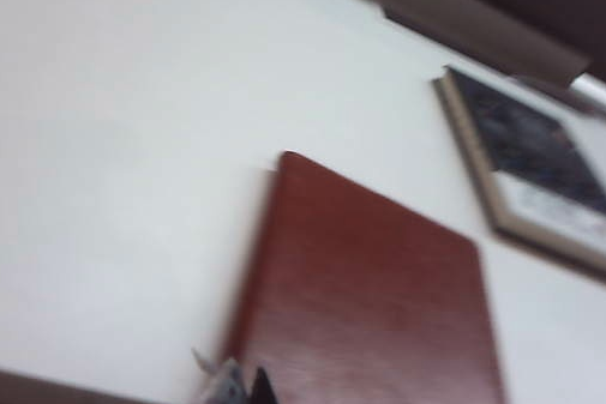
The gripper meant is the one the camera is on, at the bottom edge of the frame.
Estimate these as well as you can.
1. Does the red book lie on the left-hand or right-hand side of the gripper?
Right
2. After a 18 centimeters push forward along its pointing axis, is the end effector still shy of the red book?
No
